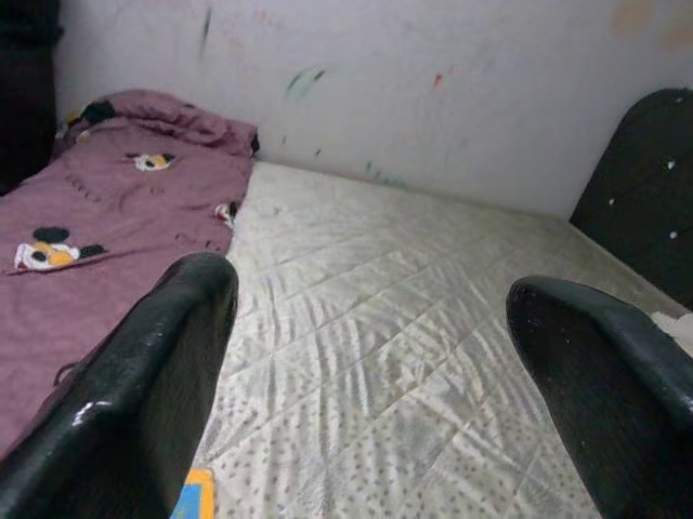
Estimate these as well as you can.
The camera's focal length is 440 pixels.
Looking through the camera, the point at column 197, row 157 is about 123.6 cm away.
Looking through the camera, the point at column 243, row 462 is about 51.1 cm away.
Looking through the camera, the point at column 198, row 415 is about 8.2 cm away.
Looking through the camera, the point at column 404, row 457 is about 57.2 cm away.
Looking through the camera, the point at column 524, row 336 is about 9.7 cm away.
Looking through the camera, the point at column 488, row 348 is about 83.6 cm away.
